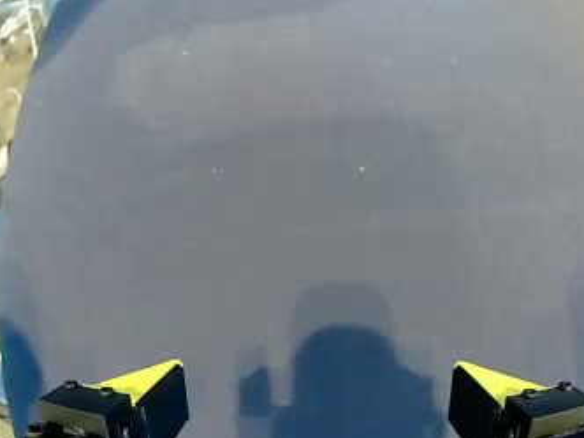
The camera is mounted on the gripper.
Query: From where this photo was taken, how far away is the spot at pixel (335, 201), in cm? Digits only.
Result: 25.6
Query: How far back from the lens is the spot at pixel (136, 43), in cm? Digits only.
Result: 33.2
Query: What depth does the camera see the spot at pixel (394, 220) at, in cm? Digits only.
Result: 24.7
Query: Give an estimate of the distance between the spot at pixel (136, 43) and the spot at pixel (342, 51). (in cm) Digits only.
Result: 21.3
Query: I want to know how far the spot at pixel (342, 51) is from the camera. (in cm) Digits only.
Result: 29.1
